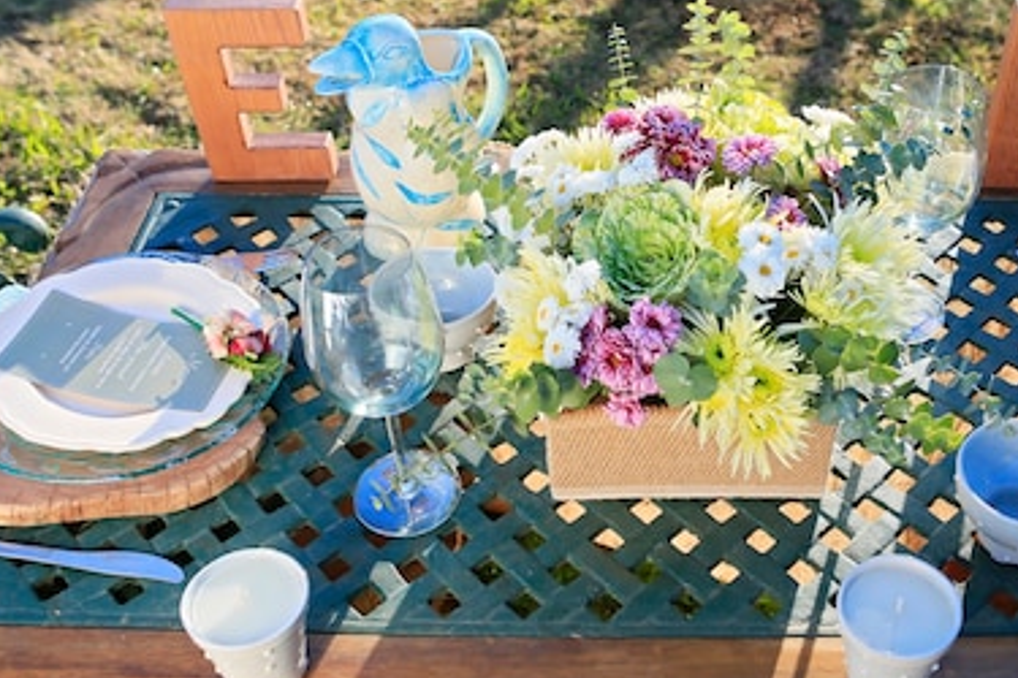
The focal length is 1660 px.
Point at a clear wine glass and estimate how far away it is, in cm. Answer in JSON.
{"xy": [378, 367], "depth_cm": 128.1}
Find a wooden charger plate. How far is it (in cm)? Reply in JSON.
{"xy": [93, 497], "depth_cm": 131.2}
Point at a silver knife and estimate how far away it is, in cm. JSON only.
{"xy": [55, 554], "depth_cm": 128.2}
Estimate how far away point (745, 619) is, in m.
1.26
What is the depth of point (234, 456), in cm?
134.9
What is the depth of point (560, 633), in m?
1.25
